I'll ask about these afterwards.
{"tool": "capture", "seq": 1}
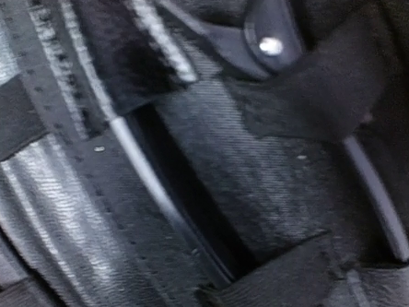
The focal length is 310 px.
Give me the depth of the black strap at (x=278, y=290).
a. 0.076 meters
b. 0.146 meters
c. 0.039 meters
a. 0.076 meters
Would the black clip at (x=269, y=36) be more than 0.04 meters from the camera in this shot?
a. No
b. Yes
b. Yes
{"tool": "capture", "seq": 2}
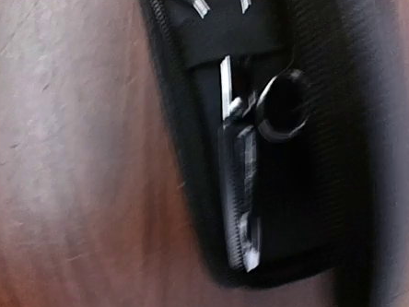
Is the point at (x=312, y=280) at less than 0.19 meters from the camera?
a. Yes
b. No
a. Yes
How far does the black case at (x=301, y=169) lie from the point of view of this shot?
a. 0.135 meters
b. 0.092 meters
a. 0.135 meters
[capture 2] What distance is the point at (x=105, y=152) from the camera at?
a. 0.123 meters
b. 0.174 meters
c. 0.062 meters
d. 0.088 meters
a. 0.123 meters
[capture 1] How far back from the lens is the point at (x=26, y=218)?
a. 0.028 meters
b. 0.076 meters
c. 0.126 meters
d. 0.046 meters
b. 0.076 meters
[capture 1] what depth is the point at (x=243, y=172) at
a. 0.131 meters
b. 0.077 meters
b. 0.077 meters
